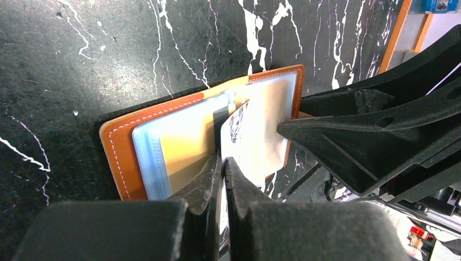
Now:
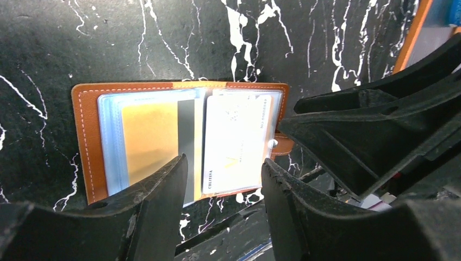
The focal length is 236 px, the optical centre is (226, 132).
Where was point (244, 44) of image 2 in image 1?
[259, 50]
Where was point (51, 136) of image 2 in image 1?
[56, 190]
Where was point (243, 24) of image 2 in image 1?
[259, 27]
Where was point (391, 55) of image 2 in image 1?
[378, 44]
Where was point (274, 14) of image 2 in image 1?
[287, 14]
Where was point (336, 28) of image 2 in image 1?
[338, 22]
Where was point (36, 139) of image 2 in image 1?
[38, 198]
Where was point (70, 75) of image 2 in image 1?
[76, 112]
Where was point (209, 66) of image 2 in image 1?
[227, 77]
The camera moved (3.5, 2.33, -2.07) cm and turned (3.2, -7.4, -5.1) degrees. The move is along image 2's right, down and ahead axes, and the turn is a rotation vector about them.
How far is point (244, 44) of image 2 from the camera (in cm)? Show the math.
In image 1: (259, 50)
Lens distortion: small
With the camera's turn undone = (259, 50) rotated by (-3.2, 7.4, 5.1) degrees = (297, 67)
Shift in x = 297 - 244 = 53 px
Pixels from centre = 297 - 226 = 71 px
Depth = (focal length * move right - pixels from centre * move ahead) / shift = (236 * 3.5 - 71 * (-2.07)) / 53 = (826 - (-146.97)) / 53 = 972.97 / 53 = 18.4 cm
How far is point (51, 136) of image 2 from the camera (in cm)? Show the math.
In image 1: (56, 190)
Lens distortion: small
With the camera's turn undone = (56, 190) rotated by (-3.2, 7.4, 5.1) degrees = (92, 186)
Shift in y = 186 - 136 = 50 px
Pixels from centre = 186 - 132 = 54 px
Depth = (focal length * move down - pixels from centre * move ahead) / shift = (236 * 2.33 - 54 * (-2.07)) / 50 = (549.88 - (-111.78)) / 50 = 661.66 / 50 = 13.2 cm
